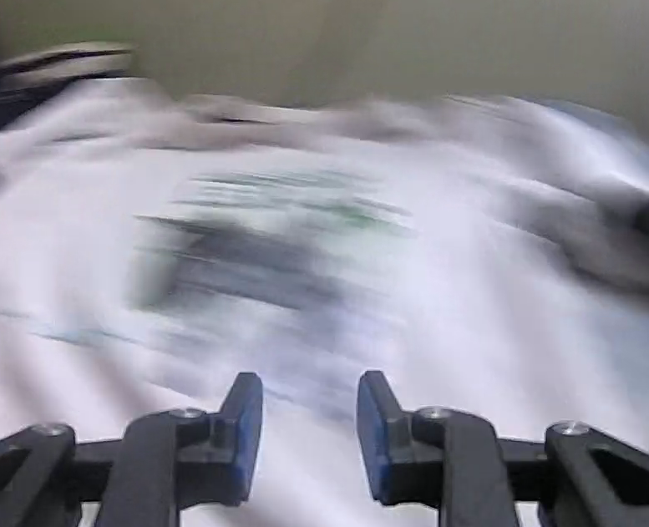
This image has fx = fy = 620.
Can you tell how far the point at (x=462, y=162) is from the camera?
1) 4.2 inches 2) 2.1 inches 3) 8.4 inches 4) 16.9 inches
4
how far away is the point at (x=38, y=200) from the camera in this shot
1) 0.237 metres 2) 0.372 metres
2
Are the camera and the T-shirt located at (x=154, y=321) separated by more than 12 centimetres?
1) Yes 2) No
1
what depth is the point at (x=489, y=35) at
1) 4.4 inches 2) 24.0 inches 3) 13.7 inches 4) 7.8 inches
2
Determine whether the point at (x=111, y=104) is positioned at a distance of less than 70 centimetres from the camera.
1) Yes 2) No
1
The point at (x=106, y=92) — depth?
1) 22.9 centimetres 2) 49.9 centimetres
2
